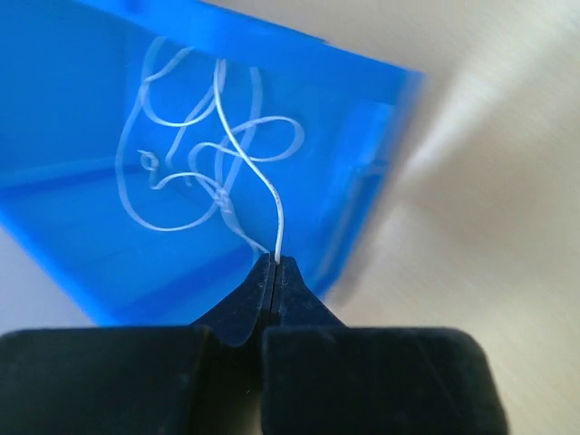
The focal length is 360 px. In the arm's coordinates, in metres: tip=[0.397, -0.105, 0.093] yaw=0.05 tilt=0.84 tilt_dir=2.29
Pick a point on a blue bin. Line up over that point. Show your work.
Blue bin: at (73, 54)
Where the gripper would land: (310, 245)
Gap right in the image ≈ -0.182 m
Gap up in the image ≈ 0.103 m
Image right, in the arm's axes = (cos(yaw), sin(yaw)) = (cos(0.05), sin(0.05)) = (0.999, 0.050)
Image up, in the arm's axes = (-sin(yaw), cos(yaw)) = (-0.050, 0.999)
Move = gap right × image right + gap up × image up = -0.182 × (0.999, 0.050) + 0.103 × (-0.050, 0.999) = (-0.187, 0.094) m
Goal = tip + move = (0.397, -0.105) + (-0.187, 0.094) = (0.210, -0.011) m
Distance to move = √((-0.187)² + 0.094²) = 0.209 m
Lined up to begin with (within 0.02 m)? 0.209 ≥ 0.02, so no
